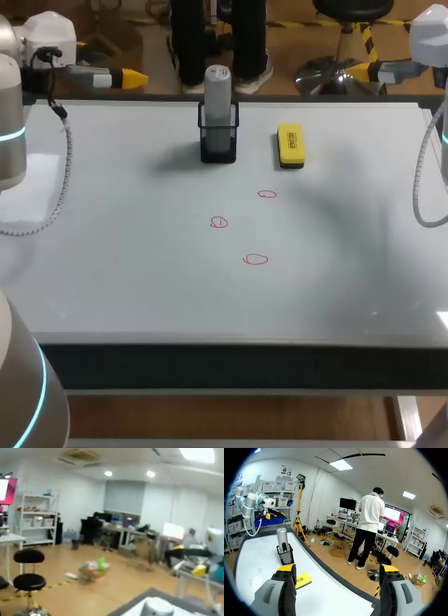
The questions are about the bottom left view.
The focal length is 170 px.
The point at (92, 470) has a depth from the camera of 5233 mm.
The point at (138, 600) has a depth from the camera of 653 mm.
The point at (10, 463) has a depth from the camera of 4390 mm.
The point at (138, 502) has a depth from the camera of 5613 mm.
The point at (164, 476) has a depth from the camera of 4569 mm.
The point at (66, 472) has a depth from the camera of 5178 mm.
